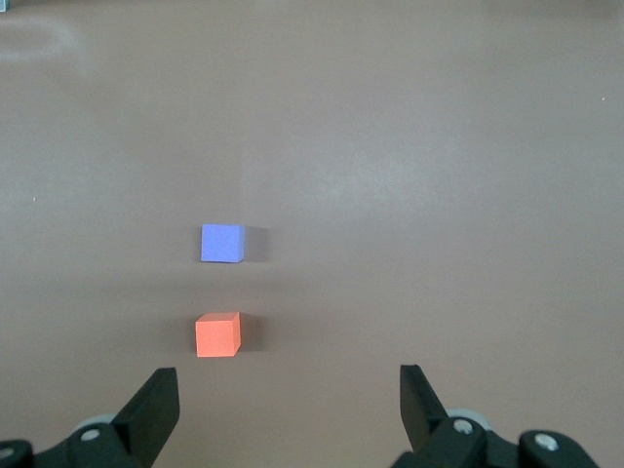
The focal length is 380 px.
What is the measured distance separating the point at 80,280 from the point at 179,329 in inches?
7.95

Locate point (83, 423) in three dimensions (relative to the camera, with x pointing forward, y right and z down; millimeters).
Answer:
(696, -430, 350)

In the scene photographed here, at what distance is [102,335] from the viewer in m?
0.69

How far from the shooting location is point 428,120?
2.183 feet

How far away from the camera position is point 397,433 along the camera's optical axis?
0.69 meters

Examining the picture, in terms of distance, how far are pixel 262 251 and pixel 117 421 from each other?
1.864ft

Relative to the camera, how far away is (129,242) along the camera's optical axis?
0.68 metres

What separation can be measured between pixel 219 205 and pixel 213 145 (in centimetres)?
10.6

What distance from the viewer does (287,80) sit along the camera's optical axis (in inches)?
26.08

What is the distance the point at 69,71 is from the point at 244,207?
39.2cm

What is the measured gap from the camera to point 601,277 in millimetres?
679

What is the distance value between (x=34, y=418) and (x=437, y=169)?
2.855 feet

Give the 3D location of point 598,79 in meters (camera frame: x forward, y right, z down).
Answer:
(0.661, 0.501, -0.276)

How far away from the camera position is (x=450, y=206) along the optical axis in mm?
673

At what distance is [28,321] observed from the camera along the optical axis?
0.69 meters

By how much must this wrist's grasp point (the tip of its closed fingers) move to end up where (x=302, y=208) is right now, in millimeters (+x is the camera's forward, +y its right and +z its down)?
(510, -10, -109)

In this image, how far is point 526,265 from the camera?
2.226 feet

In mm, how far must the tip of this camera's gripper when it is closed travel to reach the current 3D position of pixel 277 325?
535

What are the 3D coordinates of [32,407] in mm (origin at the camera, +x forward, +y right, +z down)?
(694, -523, 319)

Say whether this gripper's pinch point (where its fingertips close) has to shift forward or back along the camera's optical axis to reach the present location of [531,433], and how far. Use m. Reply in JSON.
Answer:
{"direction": "back", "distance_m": 0.064}

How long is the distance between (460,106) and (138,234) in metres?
0.62

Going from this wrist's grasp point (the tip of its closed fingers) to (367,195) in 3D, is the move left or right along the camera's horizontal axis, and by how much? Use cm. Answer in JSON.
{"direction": "right", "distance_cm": 10.4}
